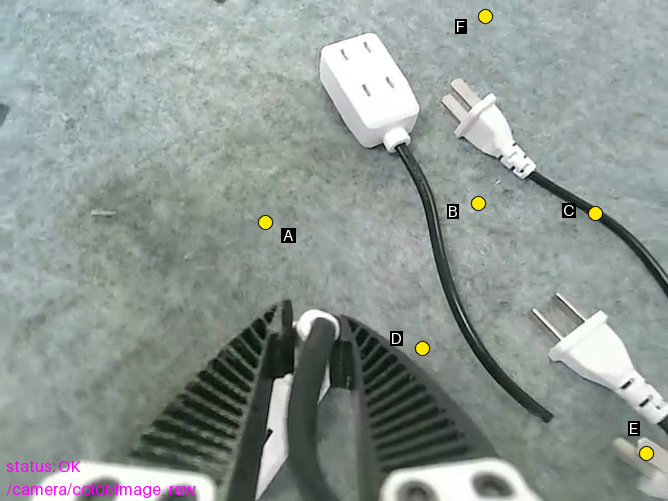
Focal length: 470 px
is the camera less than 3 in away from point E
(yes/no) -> No.
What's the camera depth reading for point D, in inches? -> 7.6
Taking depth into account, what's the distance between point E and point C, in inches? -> 4.0
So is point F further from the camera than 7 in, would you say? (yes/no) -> Yes.
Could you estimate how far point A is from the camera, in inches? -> 8.7
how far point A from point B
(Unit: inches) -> 4.0
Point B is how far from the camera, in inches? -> 9.0
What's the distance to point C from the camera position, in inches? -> 8.5
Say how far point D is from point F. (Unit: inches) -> 8.2
